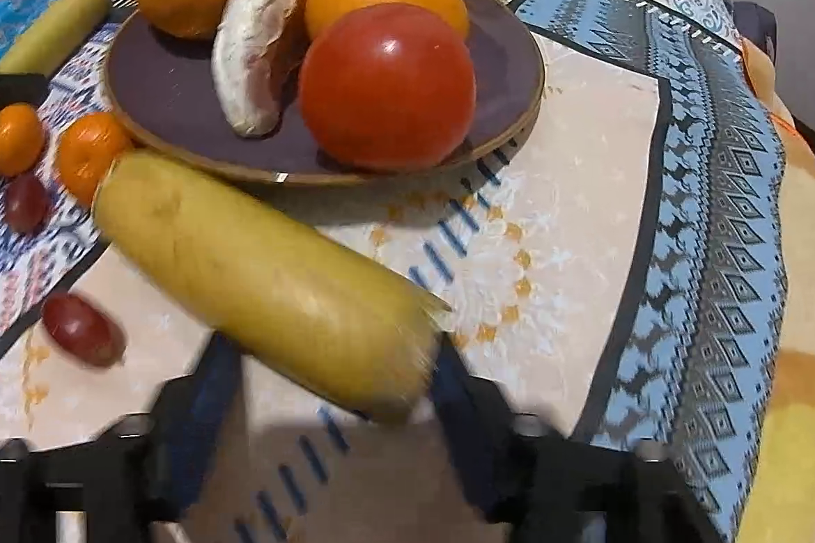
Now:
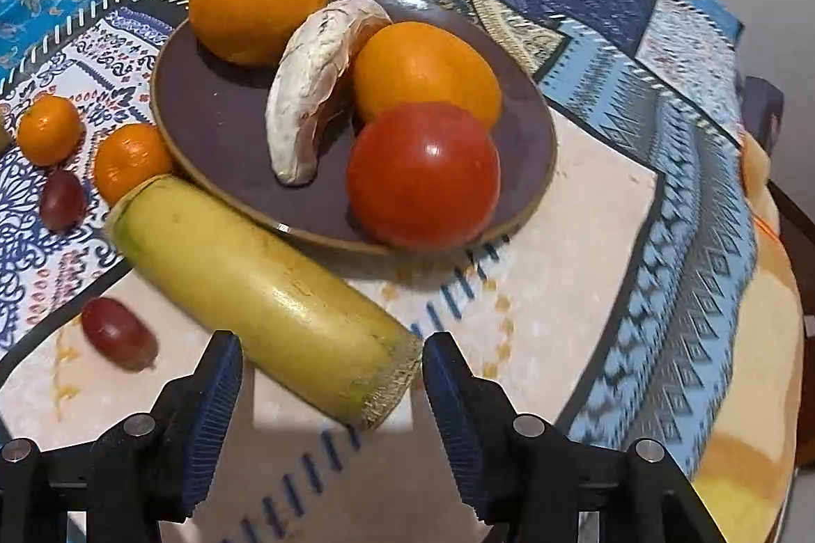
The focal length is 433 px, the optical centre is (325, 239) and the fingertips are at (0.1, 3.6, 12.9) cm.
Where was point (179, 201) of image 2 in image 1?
[145, 177]
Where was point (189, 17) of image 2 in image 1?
[138, 5]
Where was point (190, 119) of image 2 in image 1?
[145, 95]
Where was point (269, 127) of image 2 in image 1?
[218, 78]
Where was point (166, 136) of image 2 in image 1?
[118, 112]
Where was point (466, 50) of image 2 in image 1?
out of view
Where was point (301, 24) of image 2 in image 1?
out of view
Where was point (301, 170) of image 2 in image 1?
[261, 118]
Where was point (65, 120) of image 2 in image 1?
[26, 126]
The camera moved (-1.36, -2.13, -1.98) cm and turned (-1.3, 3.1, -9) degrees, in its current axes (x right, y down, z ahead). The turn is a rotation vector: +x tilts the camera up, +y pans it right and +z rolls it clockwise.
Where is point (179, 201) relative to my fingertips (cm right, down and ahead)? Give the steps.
Match in image 1: (145, 177)
Lens distortion: too large to triangulate
Estimated depth ≈ 13.5 cm
Right of the camera ≈ -4.8 cm
Down from the camera ≈ -1.2 cm
From the fingertips = (right, down, depth) − fingertips = (-4.8, -1.2, 13.5) − (0.1, 3.6, 12.9) = (-4.9, -4.8, 0.6) cm
Is that point where the fingertips would close? no
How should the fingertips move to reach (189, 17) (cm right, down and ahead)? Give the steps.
Match in image 1: (138, 5)
Lens distortion: too large to triangulate
Estimated depth ≈ 17.7 cm
Right of the camera ≈ -6.4 cm
Down from the camera ≈ -10.5 cm
From the fingertips = (right, down, depth) − fingertips = (-6.4, -10.5, 17.7) − (0.1, 3.6, 12.9) = (-6.5, -14.1, 4.8) cm
Is that point where the fingertips would close? no
